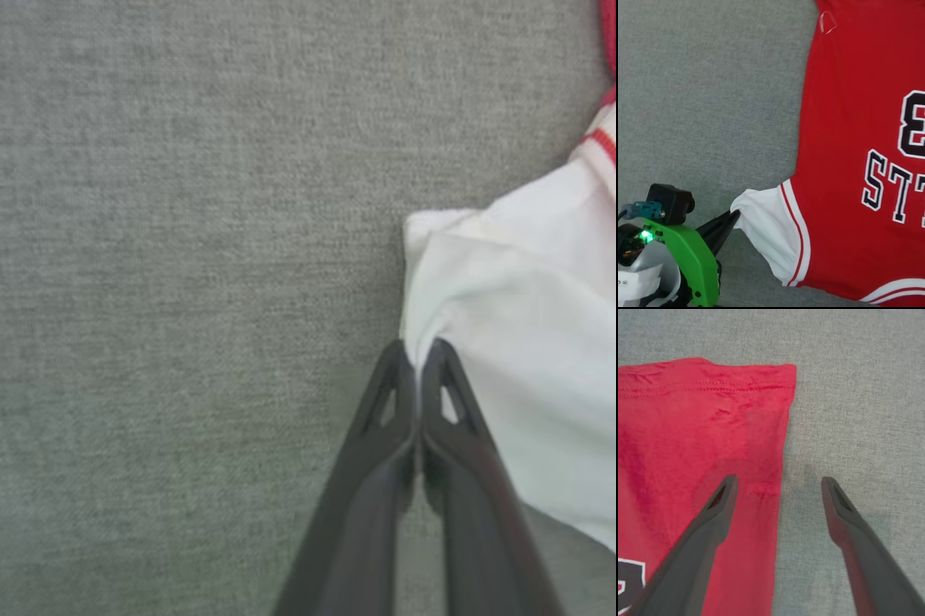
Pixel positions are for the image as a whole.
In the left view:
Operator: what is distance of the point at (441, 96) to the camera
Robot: 12.2 centimetres
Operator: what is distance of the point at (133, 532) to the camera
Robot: 11.8 centimetres
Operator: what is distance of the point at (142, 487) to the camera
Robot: 11.7 centimetres
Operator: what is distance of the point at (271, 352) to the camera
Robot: 11.9 centimetres
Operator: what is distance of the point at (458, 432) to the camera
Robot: 7.7 centimetres
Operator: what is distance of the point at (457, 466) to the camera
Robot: 7.2 centimetres
